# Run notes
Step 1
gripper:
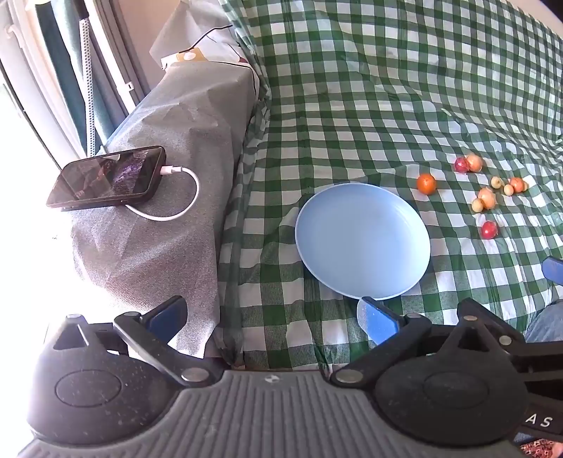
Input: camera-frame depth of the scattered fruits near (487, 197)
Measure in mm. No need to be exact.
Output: about 370 millimetres
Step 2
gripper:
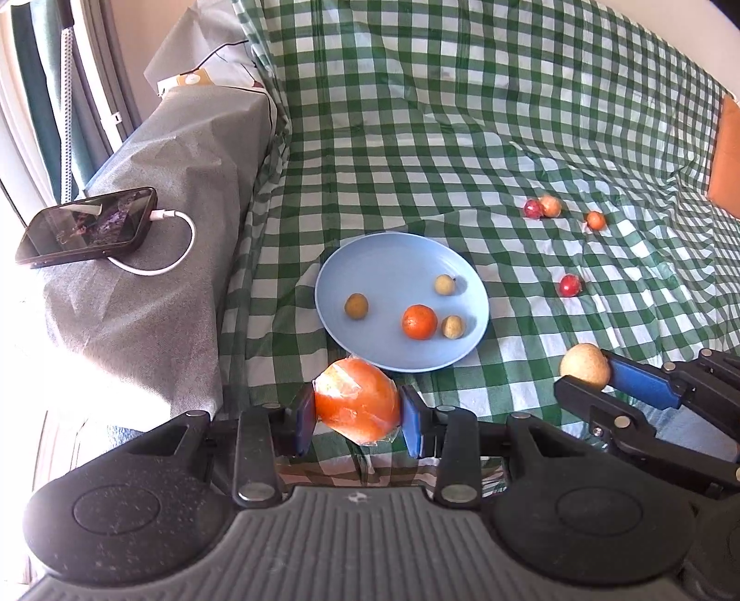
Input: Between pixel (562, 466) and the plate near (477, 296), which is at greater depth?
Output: the plate near (477, 296)
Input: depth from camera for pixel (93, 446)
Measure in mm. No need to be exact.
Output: about 229 millimetres
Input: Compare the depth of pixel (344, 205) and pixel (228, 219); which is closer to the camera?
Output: pixel (228, 219)
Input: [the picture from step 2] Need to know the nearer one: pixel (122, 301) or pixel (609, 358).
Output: pixel (609, 358)
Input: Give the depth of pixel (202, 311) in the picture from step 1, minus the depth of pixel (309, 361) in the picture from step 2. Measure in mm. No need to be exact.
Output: -105 millimetres
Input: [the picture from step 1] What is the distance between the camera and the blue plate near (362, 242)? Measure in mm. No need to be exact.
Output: about 366 millimetres
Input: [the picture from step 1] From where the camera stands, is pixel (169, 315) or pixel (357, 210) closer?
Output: pixel (169, 315)
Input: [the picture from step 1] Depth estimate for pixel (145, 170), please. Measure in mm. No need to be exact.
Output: about 248 millimetres
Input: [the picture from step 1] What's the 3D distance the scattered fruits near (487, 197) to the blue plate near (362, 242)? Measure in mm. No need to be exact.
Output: about 288 millimetres
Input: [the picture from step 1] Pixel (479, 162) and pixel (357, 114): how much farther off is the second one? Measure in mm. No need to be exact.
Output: about 142 millimetres
